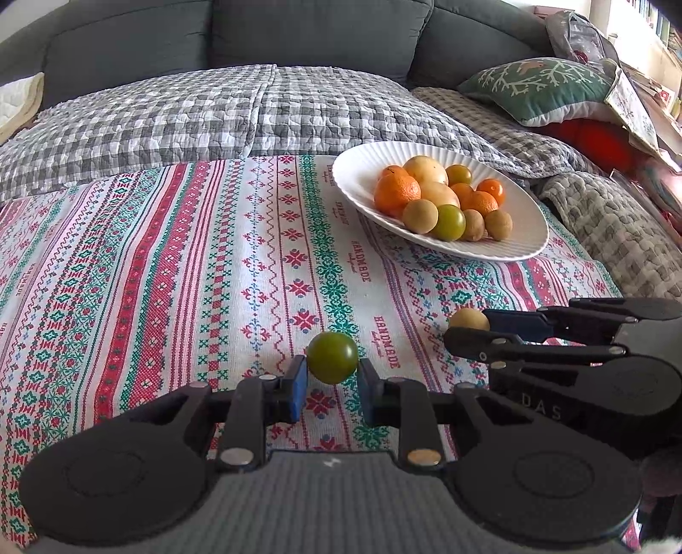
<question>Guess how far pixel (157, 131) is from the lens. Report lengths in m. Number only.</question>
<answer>0.308</answer>
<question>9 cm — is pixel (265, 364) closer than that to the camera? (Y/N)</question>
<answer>N.</answer>
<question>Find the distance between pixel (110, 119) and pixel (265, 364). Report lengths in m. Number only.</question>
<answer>0.409</answer>
